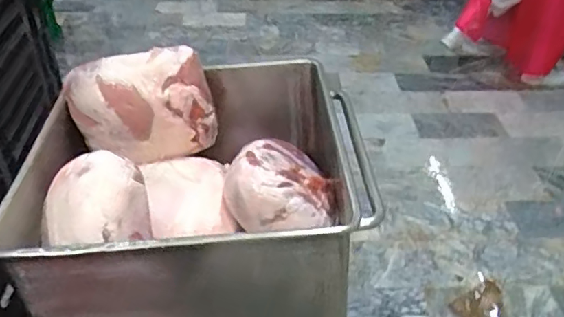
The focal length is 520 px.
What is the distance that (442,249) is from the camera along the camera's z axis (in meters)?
1.654

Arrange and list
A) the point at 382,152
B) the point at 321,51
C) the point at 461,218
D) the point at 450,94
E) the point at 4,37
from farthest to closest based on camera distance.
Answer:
the point at 321,51, the point at 450,94, the point at 382,152, the point at 461,218, the point at 4,37

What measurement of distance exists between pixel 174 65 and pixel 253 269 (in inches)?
20.86

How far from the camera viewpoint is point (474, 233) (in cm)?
168.4

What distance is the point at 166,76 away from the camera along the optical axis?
46.58 inches

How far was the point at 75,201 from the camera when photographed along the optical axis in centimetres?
99.4

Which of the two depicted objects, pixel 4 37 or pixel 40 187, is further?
pixel 4 37

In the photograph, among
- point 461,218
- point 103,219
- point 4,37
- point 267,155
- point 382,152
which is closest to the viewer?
point 103,219

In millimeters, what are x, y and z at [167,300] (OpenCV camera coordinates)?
(-217, 270, 998)

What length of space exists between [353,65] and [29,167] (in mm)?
1713

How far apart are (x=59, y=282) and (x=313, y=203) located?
1.625ft

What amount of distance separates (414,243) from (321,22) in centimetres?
148.8

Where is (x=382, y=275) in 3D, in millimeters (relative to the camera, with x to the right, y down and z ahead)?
(308, 357, 1597)

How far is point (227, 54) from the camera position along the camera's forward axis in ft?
8.680

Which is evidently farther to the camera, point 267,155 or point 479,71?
point 479,71

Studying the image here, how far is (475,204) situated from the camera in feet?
5.797

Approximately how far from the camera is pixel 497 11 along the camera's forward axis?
2.104 metres

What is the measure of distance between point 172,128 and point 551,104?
1.656 m

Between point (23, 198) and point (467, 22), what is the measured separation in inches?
69.74

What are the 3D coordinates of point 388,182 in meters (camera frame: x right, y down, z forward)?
(0.382, 0.086, 1.874)

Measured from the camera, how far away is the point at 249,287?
98.2cm

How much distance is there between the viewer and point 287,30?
9.405 feet

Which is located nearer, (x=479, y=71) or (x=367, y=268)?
(x=367, y=268)
